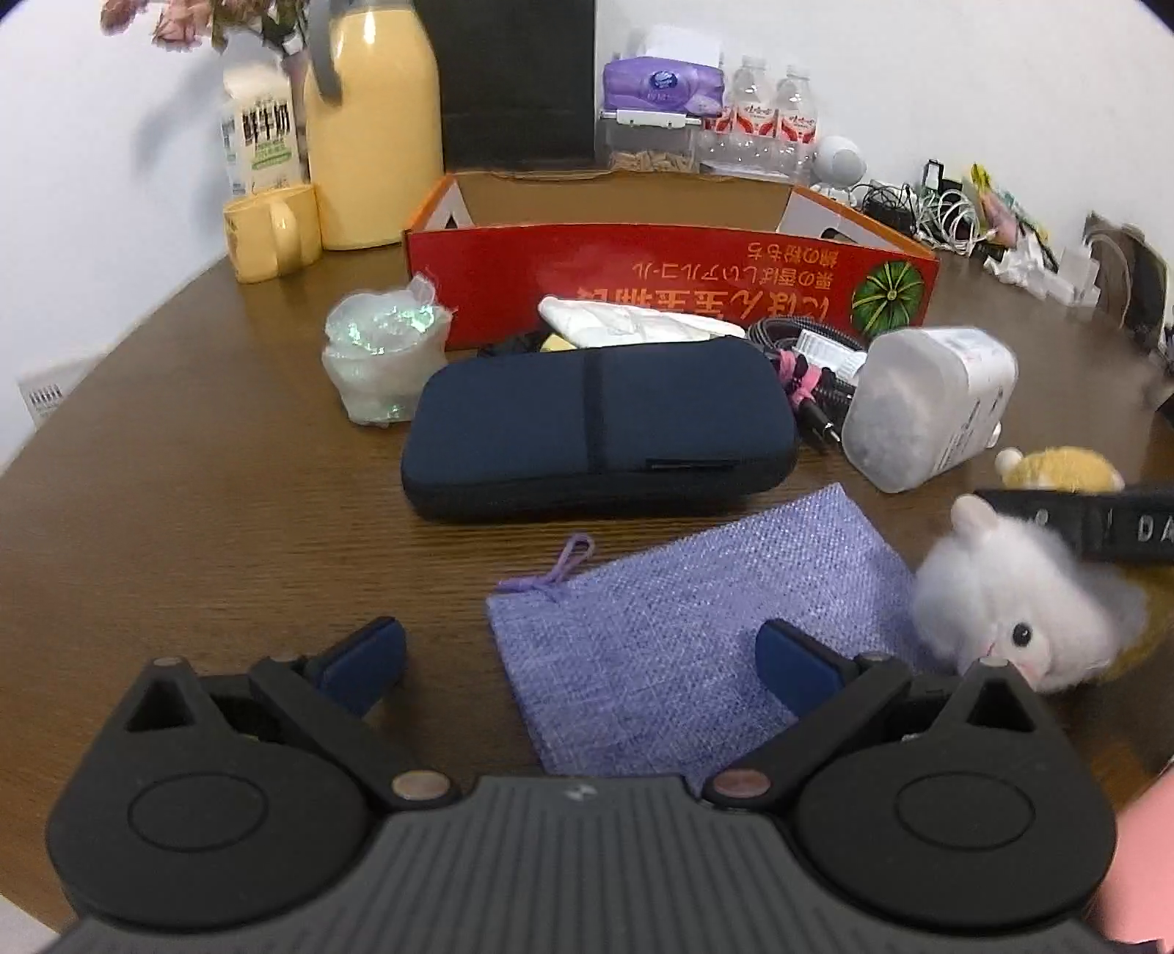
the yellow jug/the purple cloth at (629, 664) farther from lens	the yellow jug
